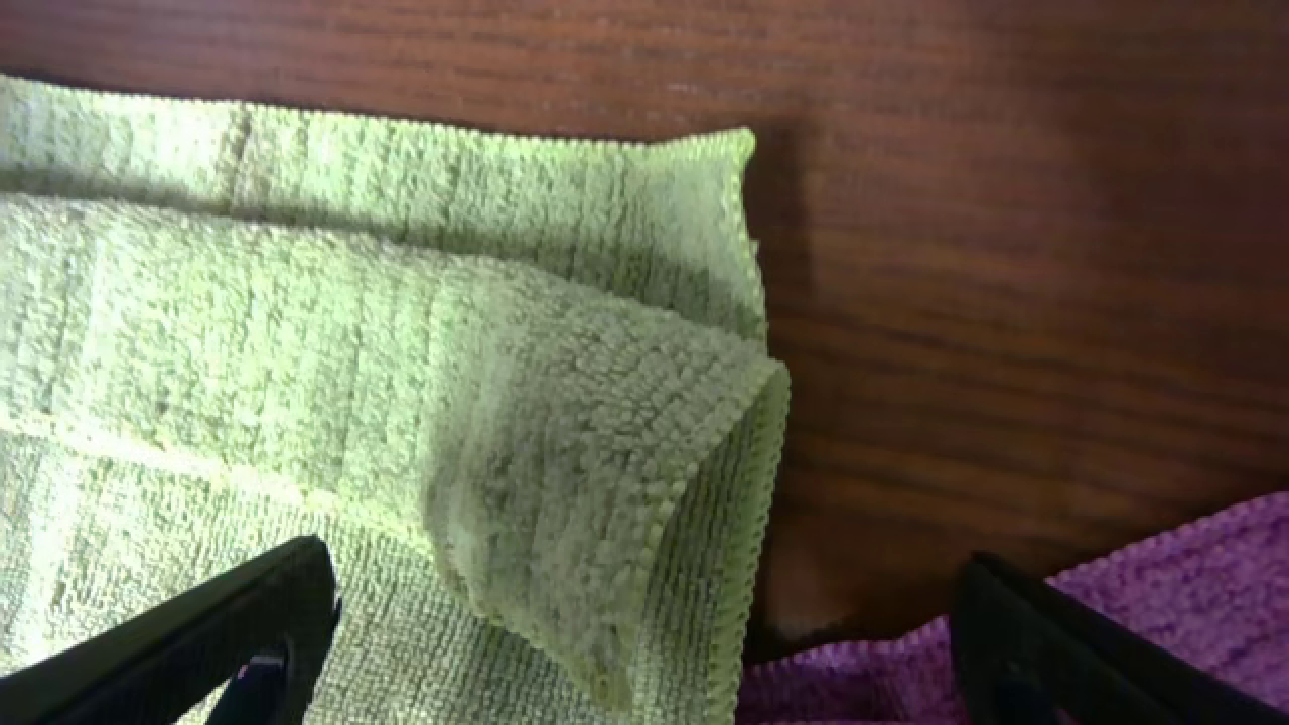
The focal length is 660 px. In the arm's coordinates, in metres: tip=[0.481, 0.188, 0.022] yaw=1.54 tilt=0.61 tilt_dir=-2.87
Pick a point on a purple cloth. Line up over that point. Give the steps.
Purple cloth: at (1193, 587)
Spot straight below the gripper: (637, 599)
Gap right in the image ≈ 0.085 m
Gap up in the image ≈ 0.000 m
Image right, in the arm's axes = (cos(yaw), sin(yaw)) = (cos(1.54), sin(1.54)) = (0.031, 1.000)
Image up, in the arm's axes = (-sin(yaw), cos(yaw)) = (-1.000, 0.031)
Move = gap right · image right + gap up · image up = 0.085 · (0.031, 1.000) + 0.000 · (-1.000, 0.031) = (0.003, 0.085) m
New position = tip + move = (0.481, 0.188) + (0.003, 0.085) = (0.484, 0.273) m
Length of the move = √(0.003² + 0.085²) = 0.085 m
Lined up already (within 0.02 m)? 0.085 ≥ 0.02, so no
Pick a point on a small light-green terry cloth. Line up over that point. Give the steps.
Small light-green terry cloth: at (383, 333)
Spot straight below the gripper: (637, 599)
Gap right in the image ≈ -0.050 m
Gap up in the image ≈ 0.042 m
Image right, in the arm's axes = (cos(yaw), sin(yaw)) = (cos(1.54), sin(1.54)) = (0.031, 1.000)
Image up, in the arm's axes = (-sin(yaw), cos(yaw)) = (-1.000, 0.031)
Move = gap right · image right + gap up · image up = -0.050 · (0.031, 1.000) + 0.042 · (-1.000, 0.031) = (-0.044, -0.049) m
New position = tip + move = (0.481, 0.188) + (-0.044, -0.049) = (0.437, 0.139) m
Length of the move = √((-0.044)² + (-0.049)²) = 0.066 m
Lined up already (within 0.02 m)? 0.066 ≥ 0.02, so no
